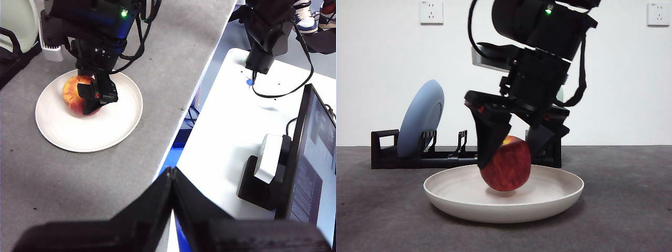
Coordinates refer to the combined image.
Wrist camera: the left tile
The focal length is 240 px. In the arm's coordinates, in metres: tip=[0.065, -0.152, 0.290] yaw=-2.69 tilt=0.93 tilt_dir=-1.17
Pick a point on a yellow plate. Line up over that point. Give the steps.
Yellow plate: pixel (121, 120)
Spot straight below the gripper: (160, 242)
Offset right in the picture ≈ -0.083 m
Offset up in the picture ≈ 0.216 m
Picture right, in the arm's axes = (cos(yaw), sin(yaw)) = (cos(-2.69), sin(-2.69)) = (-0.900, -0.436)
Picture up, in the arm's axes = (-sin(yaw), cos(yaw)) = (0.436, -0.900)
Move = offset right * picture right + offset up * picture up = -0.083 * (-0.900, -0.436) + 0.216 * (0.436, -0.900) = (0.169, -0.158) m
New position = tip + move = (0.065, -0.152) + (0.169, -0.158) = (0.234, -0.310) m
Length of the move = sqrt(0.169^2 + (-0.158)^2) = 0.231 m
Already lined up (within 0.02 m)? 0.231 >= 0.02, so no
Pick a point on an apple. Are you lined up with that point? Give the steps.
Apple: pixel (74, 94)
Spot straight below the gripper: (160, 242)
Offset right in the picture ≈ -0.166 m
Offset up in the picture ≈ 0.238 m
Picture right, in the arm's axes = (cos(yaw), sin(yaw)) = (cos(-2.69), sin(-2.69)) = (-0.900, -0.436)
Picture up, in the arm's axes = (-sin(yaw), cos(yaw)) = (0.436, -0.900)
Move = offset right * picture right + offset up * picture up = -0.166 * (-0.900, -0.436) + 0.238 * (0.436, -0.900) = (0.253, -0.142) m
New position = tip + move = (0.065, -0.152) + (0.253, -0.142) = (0.318, -0.294) m
Length of the move = sqrt(0.253^2 + (-0.142)^2) = 0.290 m
Lined up (within 0.02 m)? 0.290 >= 0.02, so no
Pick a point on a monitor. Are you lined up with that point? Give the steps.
Monitor: pixel (315, 168)
Spot straight below the gripper: (160, 242)
Offset right in the picture ≈ 0.230 m
Offset up in the picture ≈ 0.092 m
Picture right, in the arm's axes = (cos(yaw), sin(yaw)) = (cos(-2.69), sin(-2.69)) = (-0.900, -0.436)
Picture up, in the arm's axes = (-sin(yaw), cos(yaw)) = (0.436, -0.900)
Move = offset right * picture right + offset up * picture up = 0.230 * (-0.900, -0.436) + 0.092 * (0.436, -0.900) = (-0.167, -0.183) m
New position = tip + move = (0.065, -0.152) + (-0.167, -0.183) = (-0.102, -0.335) m
Length of the move = sqrt((-0.167)^2 + (-0.183)^2) = 0.248 m
Lined up (within 0.02 m)? 0.248 >= 0.02, so no
